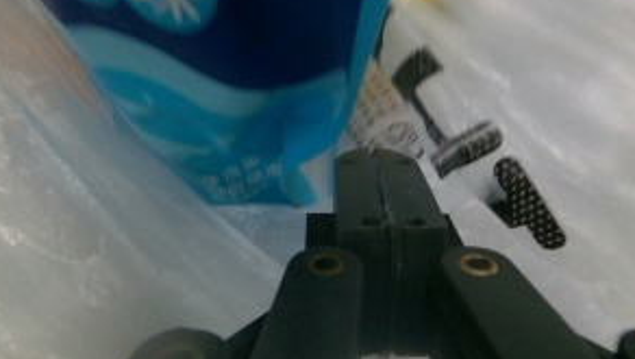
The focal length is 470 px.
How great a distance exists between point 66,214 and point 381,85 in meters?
0.114

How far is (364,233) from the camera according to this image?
8.1cm

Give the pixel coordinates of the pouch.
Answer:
(229, 29)

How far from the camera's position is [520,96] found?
17.6cm

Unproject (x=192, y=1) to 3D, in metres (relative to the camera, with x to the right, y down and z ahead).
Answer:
(-0.018, -0.026, 0.067)

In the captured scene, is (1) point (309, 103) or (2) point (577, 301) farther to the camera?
(2) point (577, 301)

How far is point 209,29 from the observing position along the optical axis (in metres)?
0.072

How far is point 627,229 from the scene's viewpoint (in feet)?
0.495

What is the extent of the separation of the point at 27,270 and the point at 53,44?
95mm

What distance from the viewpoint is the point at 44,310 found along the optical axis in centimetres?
14.9

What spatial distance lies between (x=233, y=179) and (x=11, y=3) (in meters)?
0.166

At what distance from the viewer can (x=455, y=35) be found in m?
0.188

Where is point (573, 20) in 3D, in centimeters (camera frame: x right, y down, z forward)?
(10.5, -6.5, 18.8)

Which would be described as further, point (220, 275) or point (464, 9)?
point (464, 9)

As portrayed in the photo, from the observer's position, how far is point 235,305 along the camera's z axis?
0.463 feet

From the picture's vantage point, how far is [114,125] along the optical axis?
176mm

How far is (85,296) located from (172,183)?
4.5 cm
